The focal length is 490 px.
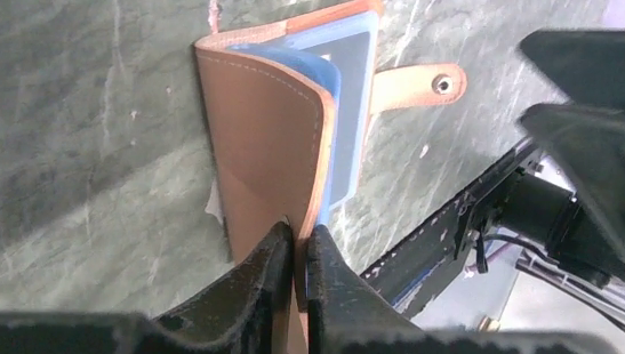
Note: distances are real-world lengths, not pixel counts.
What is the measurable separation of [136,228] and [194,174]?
28mm

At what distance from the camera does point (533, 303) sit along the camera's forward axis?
1.060 metres

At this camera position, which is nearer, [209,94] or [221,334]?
[221,334]

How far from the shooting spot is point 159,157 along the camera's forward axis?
163 mm

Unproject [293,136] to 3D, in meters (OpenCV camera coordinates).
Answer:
(-0.005, -0.011, 0.133)

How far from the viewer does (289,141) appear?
0.135 m

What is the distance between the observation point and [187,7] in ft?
0.487

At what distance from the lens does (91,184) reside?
14.8cm

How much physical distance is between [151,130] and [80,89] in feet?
0.090

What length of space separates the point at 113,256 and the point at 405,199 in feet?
0.719

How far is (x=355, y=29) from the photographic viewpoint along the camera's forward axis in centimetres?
20.9

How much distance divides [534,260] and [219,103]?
79.4cm

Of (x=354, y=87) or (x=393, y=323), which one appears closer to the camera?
(x=393, y=323)

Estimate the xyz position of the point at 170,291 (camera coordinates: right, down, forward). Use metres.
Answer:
(-0.056, 0.045, 0.195)

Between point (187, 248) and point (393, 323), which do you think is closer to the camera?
point (393, 323)

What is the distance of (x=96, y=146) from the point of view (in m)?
0.144

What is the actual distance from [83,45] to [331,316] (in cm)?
9.9

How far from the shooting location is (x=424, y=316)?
505mm

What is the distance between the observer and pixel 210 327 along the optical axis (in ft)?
0.243

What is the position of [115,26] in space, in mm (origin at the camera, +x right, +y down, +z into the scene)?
(-53, -41, 134)

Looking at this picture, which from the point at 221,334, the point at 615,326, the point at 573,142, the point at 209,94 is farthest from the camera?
the point at 615,326

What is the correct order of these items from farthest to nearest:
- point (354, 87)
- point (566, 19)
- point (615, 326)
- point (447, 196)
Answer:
point (615, 326) > point (566, 19) > point (447, 196) > point (354, 87)

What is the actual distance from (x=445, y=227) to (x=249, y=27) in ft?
1.021
